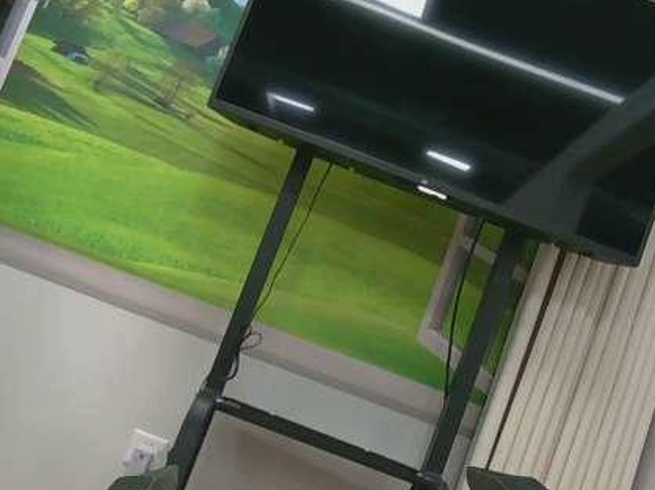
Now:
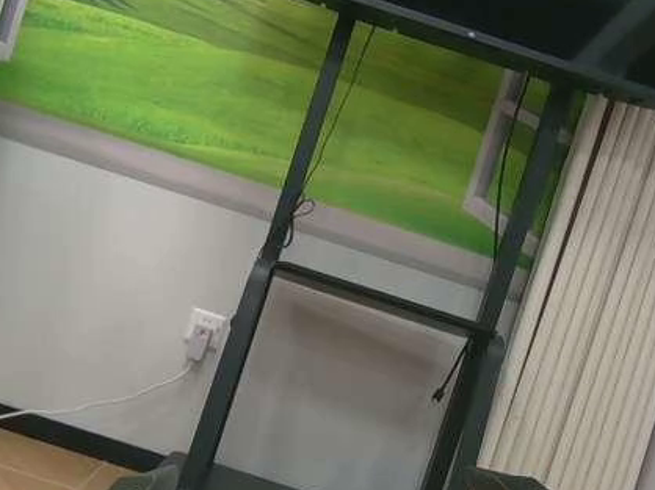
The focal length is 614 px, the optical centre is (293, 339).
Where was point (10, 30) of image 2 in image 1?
out of view
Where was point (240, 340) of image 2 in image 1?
[172, 480]
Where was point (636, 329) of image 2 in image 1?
[586, 479]
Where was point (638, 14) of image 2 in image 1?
[587, 173]
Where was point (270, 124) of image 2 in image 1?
[225, 246]
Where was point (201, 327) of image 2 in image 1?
[140, 452]
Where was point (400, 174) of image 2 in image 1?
[354, 303]
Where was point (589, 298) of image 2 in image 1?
[539, 444]
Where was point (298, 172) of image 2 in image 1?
[249, 301]
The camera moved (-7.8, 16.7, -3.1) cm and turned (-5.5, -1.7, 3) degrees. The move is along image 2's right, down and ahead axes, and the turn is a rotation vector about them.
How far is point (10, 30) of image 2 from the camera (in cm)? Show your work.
Match in image 1: out of view, so can't triangulate
Depth ≈ 144.2 cm
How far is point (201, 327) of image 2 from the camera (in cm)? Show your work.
Match in image 1: (140, 452)
Lens distortion: small
With the camera's turn undone = (140, 452) rotated by (5.5, 1.7, -3) degrees = (166, 399)
Parallax in y = 399 − 327 = 72 px
Pixels from centre = 399 − 339 = 60 px
Depth = (focal length × move down − pixels from centre × move ahead) / parallax = (614 × 16.7 − 60 × (-3.1)) / 72 = (10253.8 − (-186)) / 72 = 10439.8 / 72 = 145.0 cm
